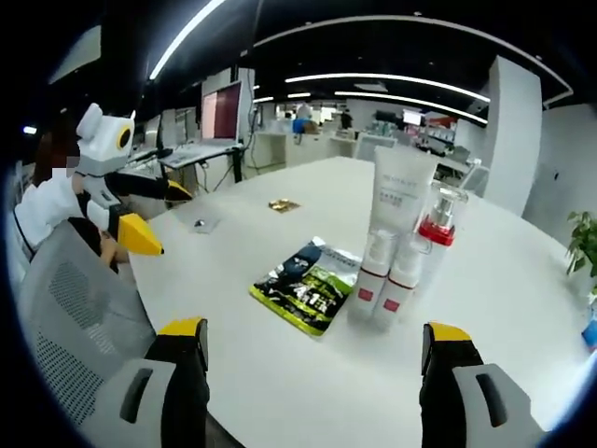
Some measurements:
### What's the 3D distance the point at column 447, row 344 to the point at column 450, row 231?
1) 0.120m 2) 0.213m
1) 0.120m

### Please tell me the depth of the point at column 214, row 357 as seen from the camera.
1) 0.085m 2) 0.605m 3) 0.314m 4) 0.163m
4) 0.163m

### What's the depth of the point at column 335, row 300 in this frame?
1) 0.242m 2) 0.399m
1) 0.242m

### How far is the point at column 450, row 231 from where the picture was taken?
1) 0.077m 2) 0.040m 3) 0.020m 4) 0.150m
4) 0.150m

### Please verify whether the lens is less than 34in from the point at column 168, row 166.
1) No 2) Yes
2) Yes

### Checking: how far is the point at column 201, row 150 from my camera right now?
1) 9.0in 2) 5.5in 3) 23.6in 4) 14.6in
3) 23.6in

